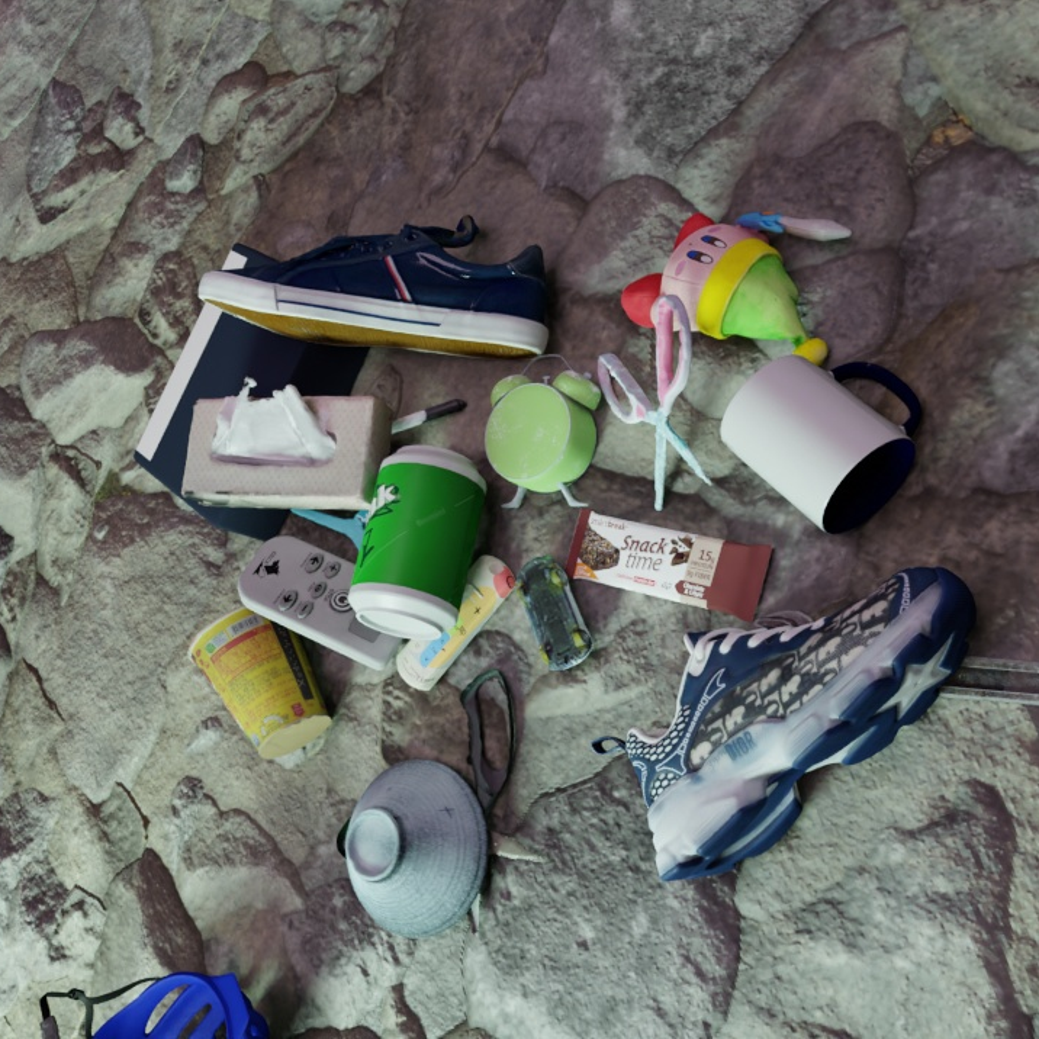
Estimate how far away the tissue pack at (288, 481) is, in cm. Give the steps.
Edge pixels: (187, 445), (390, 452)
True size across the line of sight ~ 17.1 cm
Size in pixels = sqrt((390 - 187)**2 + (452 - 445)**2) = 203 px
Focal length ~ 1330 px
Distance = focal length * true size / size in pixels = 1330 * 17.1 / 203 = 112.0 cm
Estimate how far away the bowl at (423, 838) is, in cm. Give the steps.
Edge pixels: (413, 759), (413, 939)
True size across the line of sight ~ 13.8 cm
Size in pixels = 939 - 759 = 180 px
Distance = focal length * true size / size in pixels = 1330 * 13.8 / 180 = 102.0 cm
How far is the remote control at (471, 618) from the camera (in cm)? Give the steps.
Edge pixels: (505, 564), (405, 683)
True size across the line of sight ~ 12.5 cm
Size in pixels = sqrt((505 - 405)**2 + (683 - 564)**2) = 155 px
Distance = focal length * true size / size in pixels = 1330 * 12.5 / 155 = 107.3 cm
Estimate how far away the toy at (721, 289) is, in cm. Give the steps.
Edge pixels: (620, 300), (828, 345)
True size across the line of sight ~ 15.2 cm
Size in pixels = sqrt((828 - 620)**2 + (345 - 300)**2) = 213 px
Distance = focal length * true size / size in pixels = 1330 * 15.2 / 213 = 94.9 cm
